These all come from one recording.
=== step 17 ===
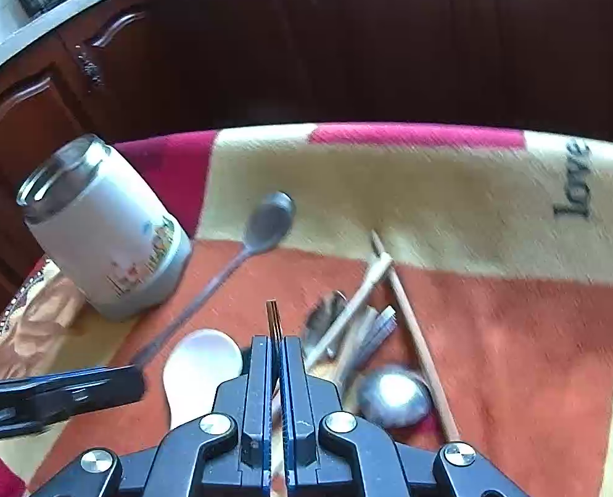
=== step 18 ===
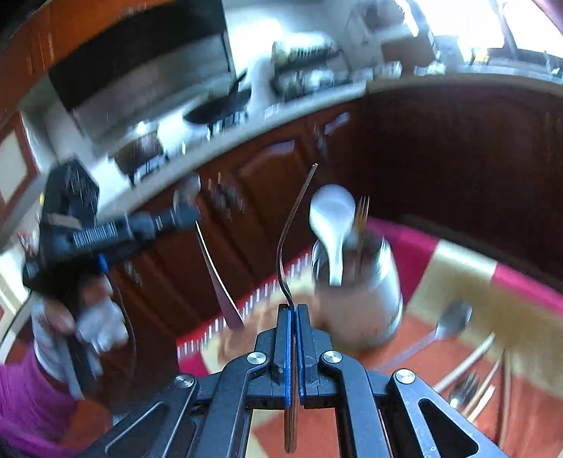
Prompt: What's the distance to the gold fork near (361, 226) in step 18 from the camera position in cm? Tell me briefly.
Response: 25.6 cm.

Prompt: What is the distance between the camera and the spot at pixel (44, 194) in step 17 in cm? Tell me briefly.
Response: Roughly 20.9 cm.

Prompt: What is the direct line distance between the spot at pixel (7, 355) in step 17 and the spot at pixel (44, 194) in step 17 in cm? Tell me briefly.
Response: ~22.8 cm

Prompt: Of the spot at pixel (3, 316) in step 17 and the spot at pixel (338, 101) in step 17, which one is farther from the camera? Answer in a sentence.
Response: The spot at pixel (338, 101) in step 17 is further.

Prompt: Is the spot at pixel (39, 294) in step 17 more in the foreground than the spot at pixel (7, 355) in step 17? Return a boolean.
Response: false

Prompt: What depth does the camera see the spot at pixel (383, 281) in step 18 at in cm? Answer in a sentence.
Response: Its depth is about 20.9 cm.

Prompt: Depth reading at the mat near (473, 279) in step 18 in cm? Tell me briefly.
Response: Looks like 20.7 cm.

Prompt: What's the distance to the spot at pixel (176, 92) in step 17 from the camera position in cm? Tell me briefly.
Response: Roughly 102.2 cm.

